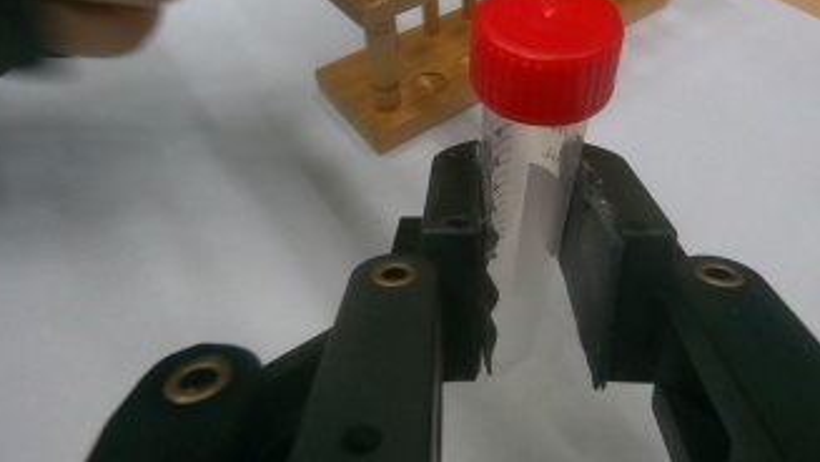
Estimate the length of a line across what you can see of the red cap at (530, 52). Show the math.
Real span ≈ 1.6 cm
Opposite edges: (472, 52), (618, 52)
Apparent span = 618 - 472 = 146 px
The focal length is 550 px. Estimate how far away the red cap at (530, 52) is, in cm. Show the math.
Distance = focal length · real span / apparent span = 550 · 1.6 / 146 = 6.0 cm
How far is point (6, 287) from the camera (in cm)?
23.2
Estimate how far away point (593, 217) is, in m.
0.081
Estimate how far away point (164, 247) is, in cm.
24.5
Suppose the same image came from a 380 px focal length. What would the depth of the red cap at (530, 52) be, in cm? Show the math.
Distance = focal length · real span / apparent span = 380 · 1.6 / 146 = 4.2 cm
